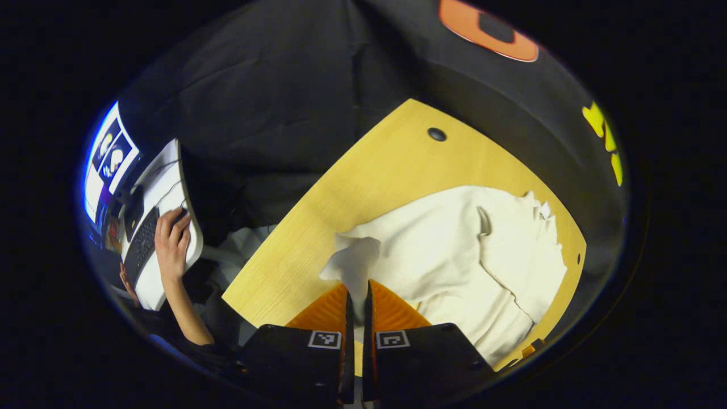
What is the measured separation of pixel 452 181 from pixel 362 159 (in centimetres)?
19.5

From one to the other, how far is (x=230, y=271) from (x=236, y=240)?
0.246m

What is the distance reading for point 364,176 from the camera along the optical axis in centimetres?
33.9

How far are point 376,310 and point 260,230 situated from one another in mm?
1186

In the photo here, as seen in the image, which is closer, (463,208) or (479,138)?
(463,208)

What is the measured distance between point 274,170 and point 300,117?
1.134 feet

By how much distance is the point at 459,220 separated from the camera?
292 mm

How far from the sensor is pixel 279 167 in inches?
30.59

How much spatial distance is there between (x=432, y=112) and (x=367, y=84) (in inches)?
10.31

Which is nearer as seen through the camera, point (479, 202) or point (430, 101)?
point (479, 202)

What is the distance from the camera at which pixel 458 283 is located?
239 mm

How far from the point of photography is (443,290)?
234mm

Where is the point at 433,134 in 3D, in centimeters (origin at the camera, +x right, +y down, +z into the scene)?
(17.8, -21.5, 39.8)

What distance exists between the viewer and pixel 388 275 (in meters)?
0.249

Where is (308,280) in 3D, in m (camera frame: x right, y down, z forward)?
(-0.085, 0.126, 0.255)

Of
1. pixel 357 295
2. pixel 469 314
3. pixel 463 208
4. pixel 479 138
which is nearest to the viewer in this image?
pixel 357 295

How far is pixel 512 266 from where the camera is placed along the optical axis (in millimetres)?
243

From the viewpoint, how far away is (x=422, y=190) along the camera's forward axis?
33.2 cm

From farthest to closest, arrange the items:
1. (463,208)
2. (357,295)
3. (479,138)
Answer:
(479,138)
(463,208)
(357,295)

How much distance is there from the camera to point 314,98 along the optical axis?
0.511 metres

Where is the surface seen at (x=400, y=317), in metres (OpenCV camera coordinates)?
(0.023, 0.073, 0.090)

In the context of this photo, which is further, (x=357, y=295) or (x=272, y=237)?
(x=272, y=237)

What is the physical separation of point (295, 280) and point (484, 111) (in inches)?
24.71
